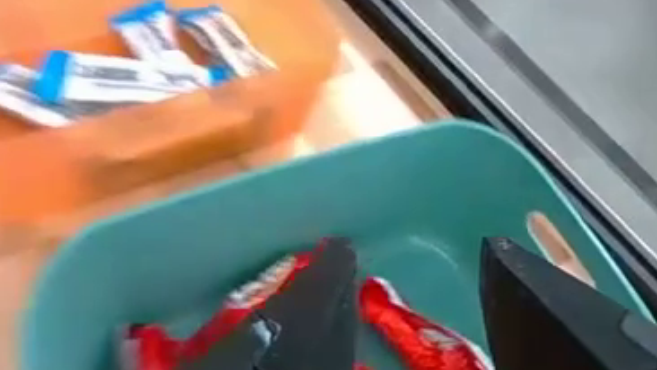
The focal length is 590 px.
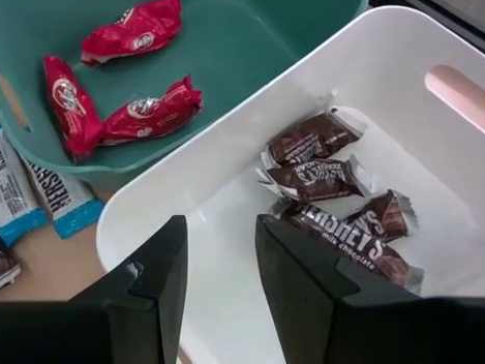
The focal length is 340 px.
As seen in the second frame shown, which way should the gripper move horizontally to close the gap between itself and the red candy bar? left
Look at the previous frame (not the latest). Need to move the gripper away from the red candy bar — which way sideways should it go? left
